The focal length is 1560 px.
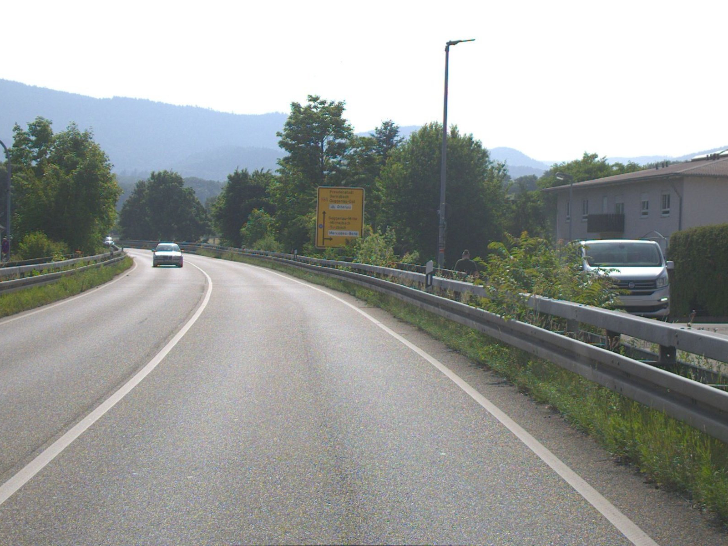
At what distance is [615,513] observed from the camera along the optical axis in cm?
883

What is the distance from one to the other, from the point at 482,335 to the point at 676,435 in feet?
35.6

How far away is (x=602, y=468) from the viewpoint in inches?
415

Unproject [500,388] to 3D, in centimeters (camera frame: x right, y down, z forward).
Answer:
(142, 119, 1620)

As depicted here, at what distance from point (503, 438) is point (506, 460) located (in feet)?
3.73

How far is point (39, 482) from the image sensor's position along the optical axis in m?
9.82

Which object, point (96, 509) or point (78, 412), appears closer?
point (96, 509)

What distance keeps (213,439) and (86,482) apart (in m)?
2.13

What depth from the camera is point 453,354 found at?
21.0m

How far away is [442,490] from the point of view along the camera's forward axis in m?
9.65

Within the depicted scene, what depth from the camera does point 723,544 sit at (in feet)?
26.5

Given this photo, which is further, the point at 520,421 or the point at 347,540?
the point at 520,421

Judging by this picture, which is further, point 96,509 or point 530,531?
point 96,509

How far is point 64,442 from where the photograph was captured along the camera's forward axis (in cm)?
1158

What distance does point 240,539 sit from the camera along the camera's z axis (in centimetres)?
805

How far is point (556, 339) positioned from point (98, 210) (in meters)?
58.4

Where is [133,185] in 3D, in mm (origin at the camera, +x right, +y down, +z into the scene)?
(-10997, -4160, 74412)

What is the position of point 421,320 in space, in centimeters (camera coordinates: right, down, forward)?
(108, 88, 2915)

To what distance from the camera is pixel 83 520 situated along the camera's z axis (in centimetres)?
860

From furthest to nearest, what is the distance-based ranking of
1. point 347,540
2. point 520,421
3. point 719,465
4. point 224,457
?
1. point 520,421
2. point 224,457
3. point 719,465
4. point 347,540

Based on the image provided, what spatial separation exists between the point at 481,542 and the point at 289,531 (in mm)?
1005

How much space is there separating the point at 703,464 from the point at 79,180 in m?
65.2

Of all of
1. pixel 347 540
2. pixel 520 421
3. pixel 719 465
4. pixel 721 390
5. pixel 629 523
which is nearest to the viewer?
pixel 347 540
